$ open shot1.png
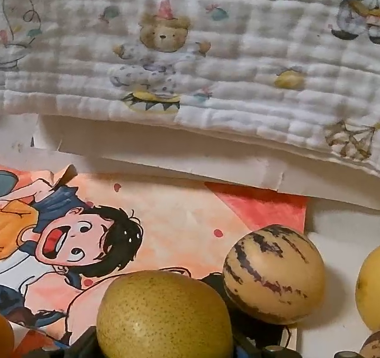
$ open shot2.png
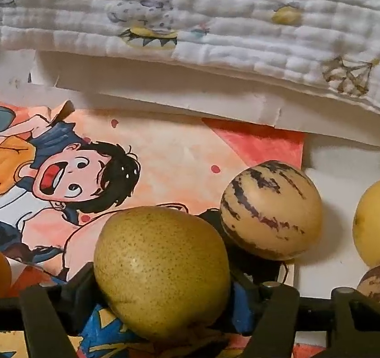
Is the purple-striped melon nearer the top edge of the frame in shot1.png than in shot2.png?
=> No
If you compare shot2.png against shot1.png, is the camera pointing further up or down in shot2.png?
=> Down
